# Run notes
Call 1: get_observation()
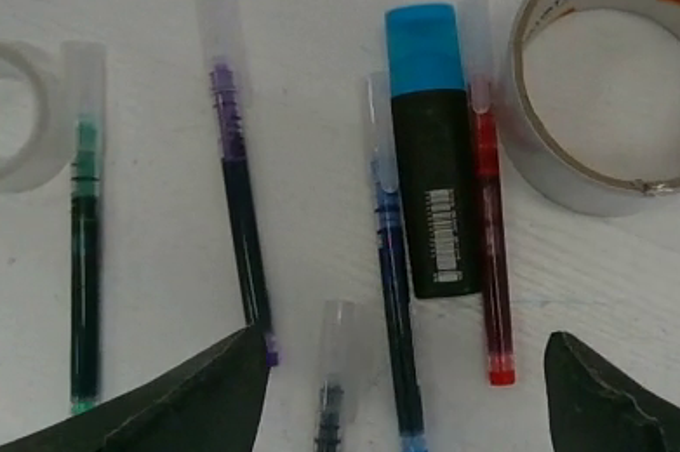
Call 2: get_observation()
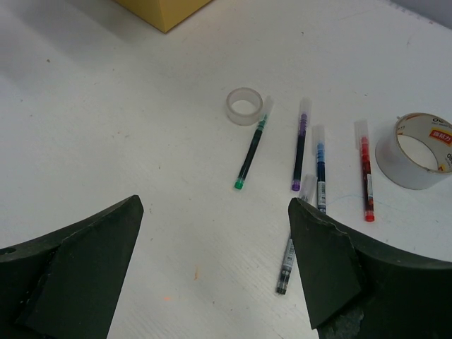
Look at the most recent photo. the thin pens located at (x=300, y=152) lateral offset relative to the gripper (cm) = right 10
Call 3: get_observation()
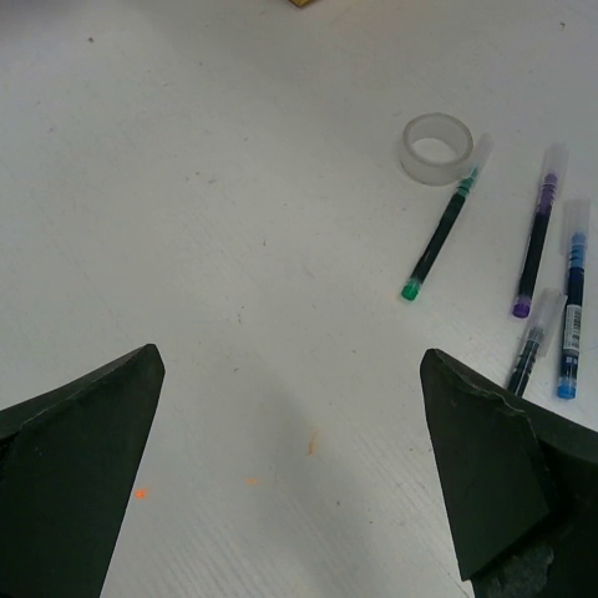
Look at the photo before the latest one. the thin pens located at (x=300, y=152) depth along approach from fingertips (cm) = 16
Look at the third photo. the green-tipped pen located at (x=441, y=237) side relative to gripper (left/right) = right
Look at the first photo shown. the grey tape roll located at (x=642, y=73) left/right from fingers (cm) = right 8
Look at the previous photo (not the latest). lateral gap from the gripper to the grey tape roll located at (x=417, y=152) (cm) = right 26
